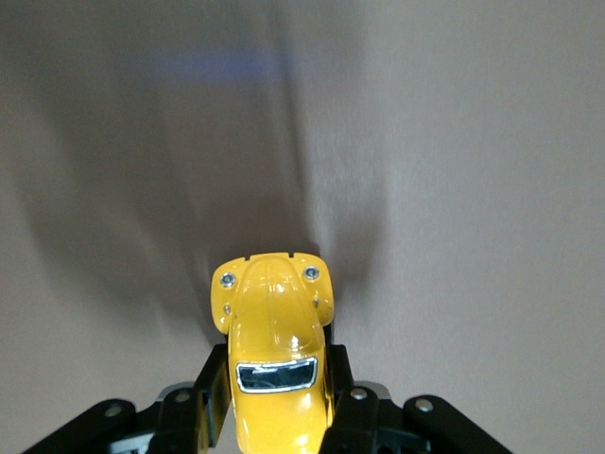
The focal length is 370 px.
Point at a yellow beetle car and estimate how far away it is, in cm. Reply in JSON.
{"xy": [271, 300], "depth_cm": 13.3}
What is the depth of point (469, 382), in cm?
17.5
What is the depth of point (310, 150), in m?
0.135
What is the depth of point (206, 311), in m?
0.154
